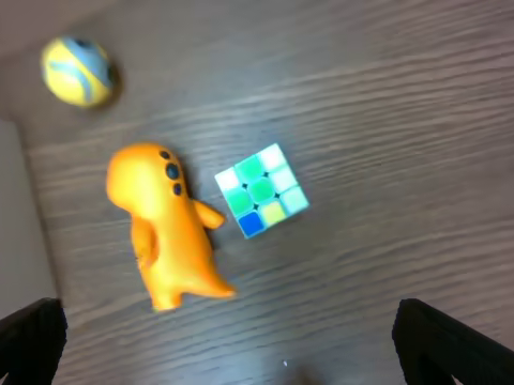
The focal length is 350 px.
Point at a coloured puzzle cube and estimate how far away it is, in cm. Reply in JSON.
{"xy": [261, 190], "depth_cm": 26.7}
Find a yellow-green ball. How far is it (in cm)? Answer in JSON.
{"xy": [75, 65], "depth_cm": 27.8}
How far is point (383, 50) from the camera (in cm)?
30.8
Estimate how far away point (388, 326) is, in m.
0.317
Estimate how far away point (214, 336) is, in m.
0.332
